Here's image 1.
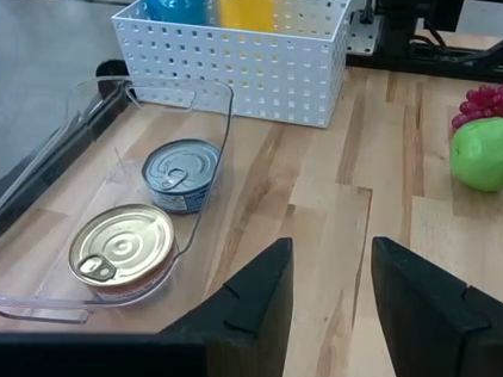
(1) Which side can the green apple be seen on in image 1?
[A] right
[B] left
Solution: A
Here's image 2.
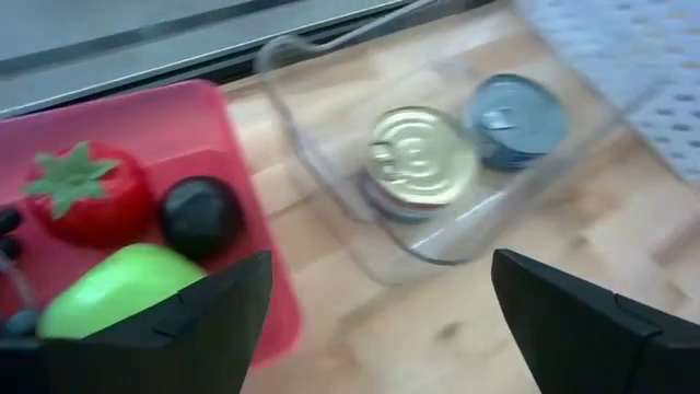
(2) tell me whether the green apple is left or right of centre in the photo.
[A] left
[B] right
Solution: A
